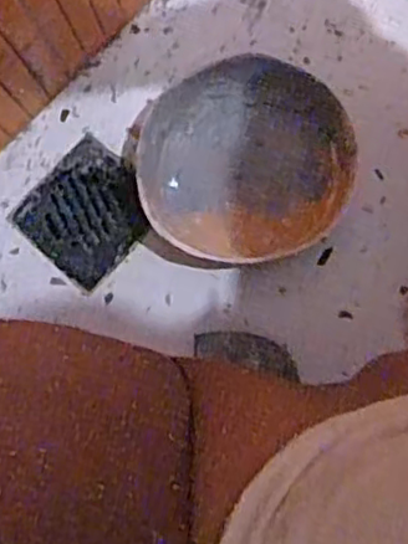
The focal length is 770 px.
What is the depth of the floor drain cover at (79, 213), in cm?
71.5
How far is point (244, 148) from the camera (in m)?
0.662
